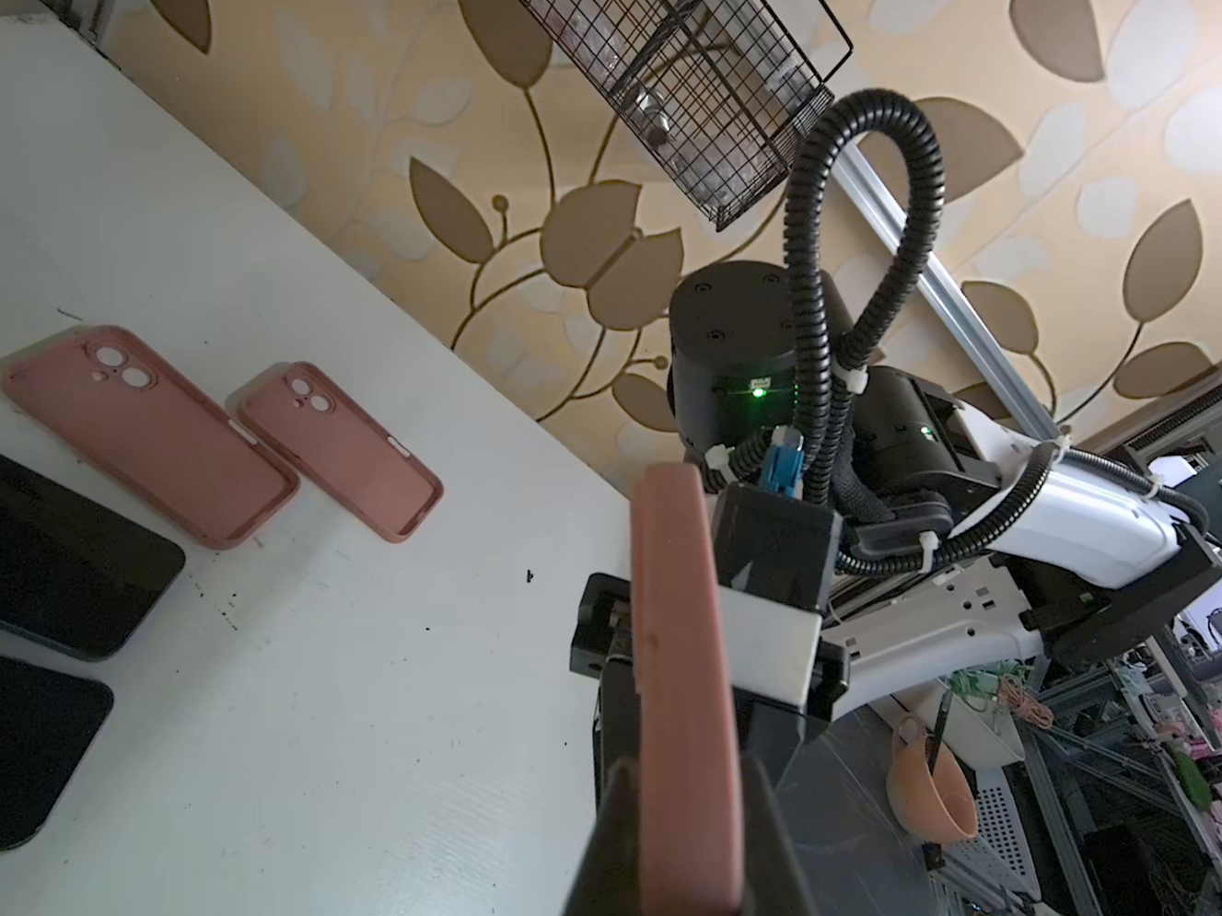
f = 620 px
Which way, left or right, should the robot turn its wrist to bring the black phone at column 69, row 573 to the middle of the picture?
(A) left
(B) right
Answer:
A
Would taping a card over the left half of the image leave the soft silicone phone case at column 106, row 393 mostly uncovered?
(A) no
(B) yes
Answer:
A
